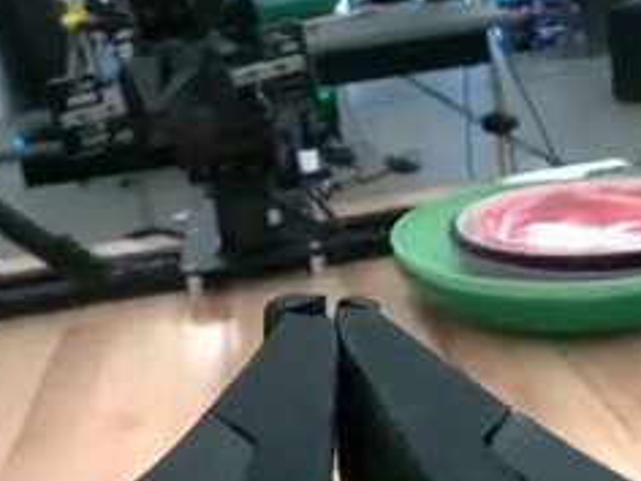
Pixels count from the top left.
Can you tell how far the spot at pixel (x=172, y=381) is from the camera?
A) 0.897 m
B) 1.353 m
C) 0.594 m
C
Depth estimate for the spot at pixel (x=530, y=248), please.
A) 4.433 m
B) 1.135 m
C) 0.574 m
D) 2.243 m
C
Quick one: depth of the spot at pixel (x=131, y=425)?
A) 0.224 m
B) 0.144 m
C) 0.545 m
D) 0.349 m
C
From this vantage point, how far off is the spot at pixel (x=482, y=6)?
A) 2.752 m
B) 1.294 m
B
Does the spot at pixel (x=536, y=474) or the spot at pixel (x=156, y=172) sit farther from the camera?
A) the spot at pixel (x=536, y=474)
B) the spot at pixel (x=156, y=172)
B
